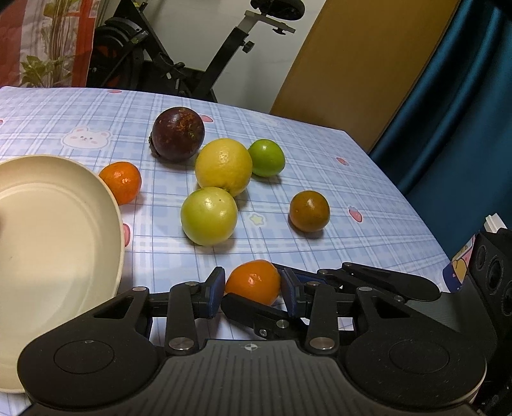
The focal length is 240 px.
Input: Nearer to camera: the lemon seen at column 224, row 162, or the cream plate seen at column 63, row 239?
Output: The cream plate, it seems.
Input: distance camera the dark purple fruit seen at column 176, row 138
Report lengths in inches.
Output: 8.6 in.
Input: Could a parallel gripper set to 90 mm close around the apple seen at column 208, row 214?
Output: yes
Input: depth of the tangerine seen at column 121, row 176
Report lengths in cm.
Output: About 17.3 cm.
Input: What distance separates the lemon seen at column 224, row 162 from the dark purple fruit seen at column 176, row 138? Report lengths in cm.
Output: I'd say 6.0 cm.
